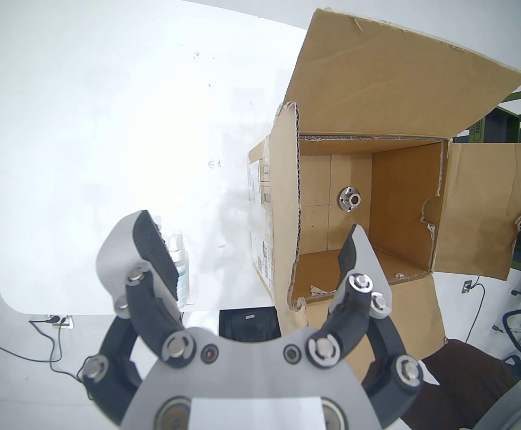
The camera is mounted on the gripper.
Query: For my lab report, what is the width of the metal flange? Report lengths in inches. A rough figure will do. Digits only.
Result: 2
